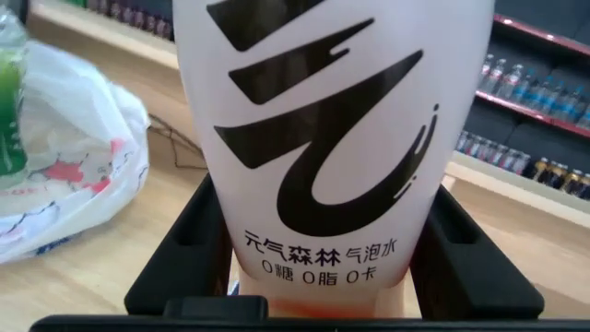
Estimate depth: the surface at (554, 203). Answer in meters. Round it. 0.46 m
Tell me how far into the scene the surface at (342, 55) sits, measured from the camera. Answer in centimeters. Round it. 5 cm
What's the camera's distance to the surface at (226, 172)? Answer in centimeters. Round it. 7 cm
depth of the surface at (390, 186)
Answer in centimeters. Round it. 7 cm
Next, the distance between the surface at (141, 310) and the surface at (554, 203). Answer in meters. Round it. 0.59 m
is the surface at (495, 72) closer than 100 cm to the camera no
